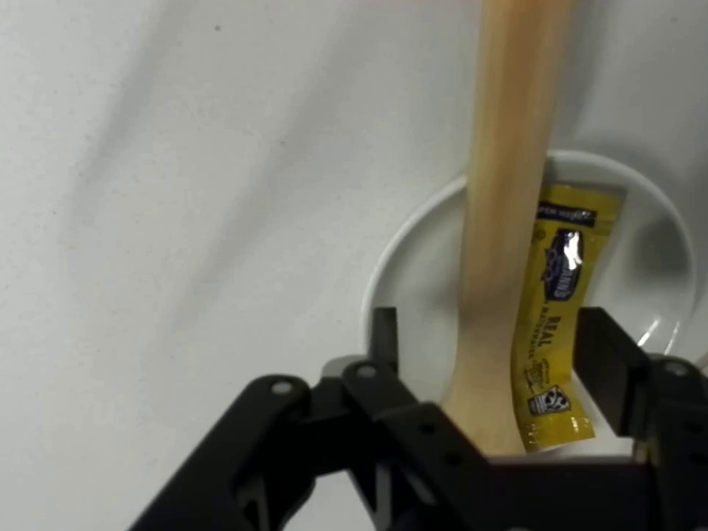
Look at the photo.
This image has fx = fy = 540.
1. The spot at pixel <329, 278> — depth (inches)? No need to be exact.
8 inches
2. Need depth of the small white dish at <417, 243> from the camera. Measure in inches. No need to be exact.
7 inches
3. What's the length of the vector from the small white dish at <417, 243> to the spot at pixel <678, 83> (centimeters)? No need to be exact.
10 centimeters
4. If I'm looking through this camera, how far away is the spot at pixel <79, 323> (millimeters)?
199 millimeters
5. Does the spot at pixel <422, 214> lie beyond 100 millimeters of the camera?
yes
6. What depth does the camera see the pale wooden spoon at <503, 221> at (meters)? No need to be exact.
0.17 meters
